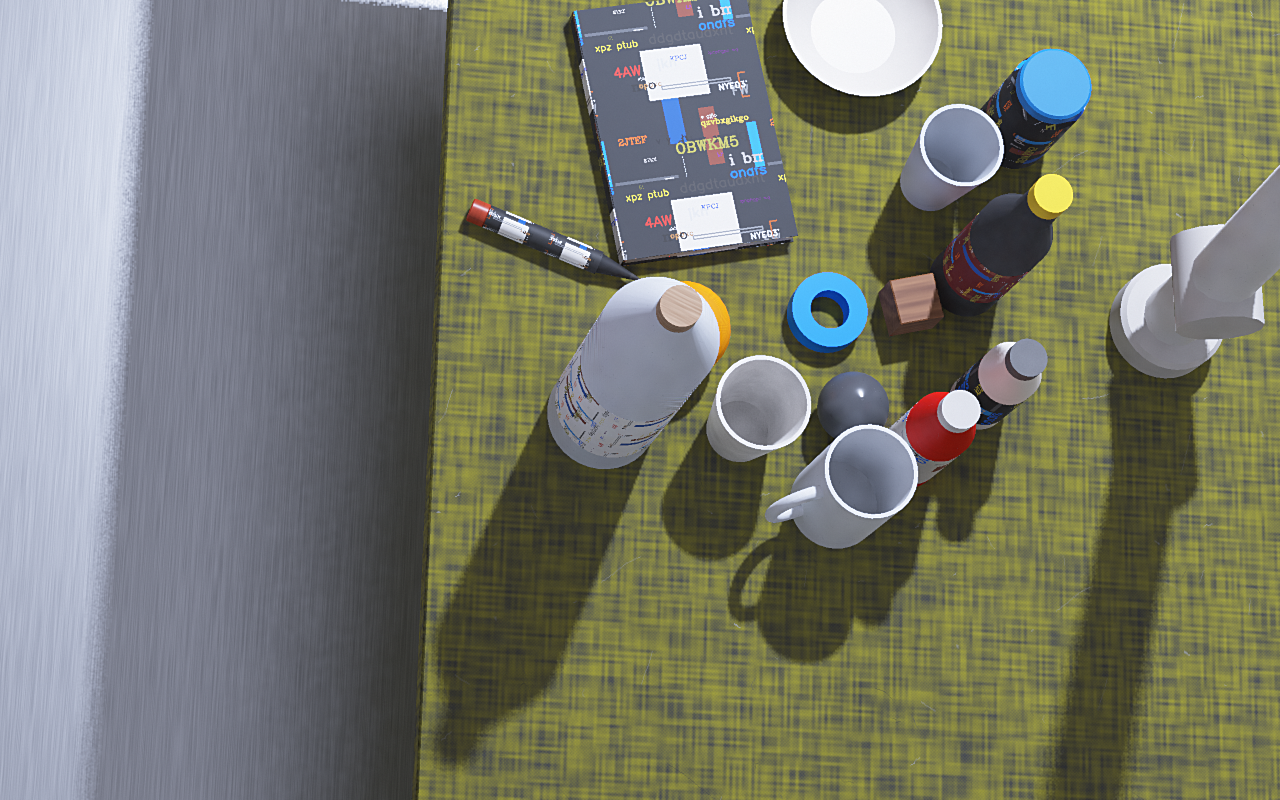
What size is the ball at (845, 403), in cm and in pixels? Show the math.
Real size ≈ 5.5 cm
Edge pixels: (817, 411), (886, 394)
Size in pixels = sqrt((886 - 817)^2 + (411 - 394)^2) = 71 px
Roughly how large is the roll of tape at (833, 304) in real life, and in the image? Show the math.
Real size ≈ 6.7 cm
Edge pixels: (798, 340), (855, 284)
Size in pixels = sqrt((855 - 798)^2 + (340 - 284)^2) = 80 px
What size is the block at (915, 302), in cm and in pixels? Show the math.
Real size ≈ 4.5 cm
Edge pixels: (883, 311), (938, 297)
Size in pixels = sqrt((938 - 883)^2 + (311 - 297)^2) = 57 px
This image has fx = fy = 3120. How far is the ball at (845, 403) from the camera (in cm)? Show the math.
Depth = focal length * real size / size in pixels = 3120 * 5.5 / 71 = 241.7 cm
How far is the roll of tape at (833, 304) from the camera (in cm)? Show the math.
Depth = focal length * real size / size in pixels = 3120 * 6.7 / 80 = 261.3 cm
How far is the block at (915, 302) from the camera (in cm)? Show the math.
Depth = focal length * real size / size in pixels = 3120 * 4.5 / 57 = 246.3 cm
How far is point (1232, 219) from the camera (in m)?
2.308
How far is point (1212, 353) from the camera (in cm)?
252.3
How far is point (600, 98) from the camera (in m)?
2.495
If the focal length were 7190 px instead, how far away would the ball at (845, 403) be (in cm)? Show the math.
Depth = focal length * real size / size in pixels = 7190 * 5.5 / 71 = 557.0 cm
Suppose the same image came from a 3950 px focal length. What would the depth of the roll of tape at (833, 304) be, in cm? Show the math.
Depth = focal length * real size / size in pixels = 3950 * 6.7 / 80 = 330.8 cm
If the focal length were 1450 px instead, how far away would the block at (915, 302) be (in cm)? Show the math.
Depth = focal length * real size / size in pixels = 1450 * 4.5 / 57 = 114.5 cm
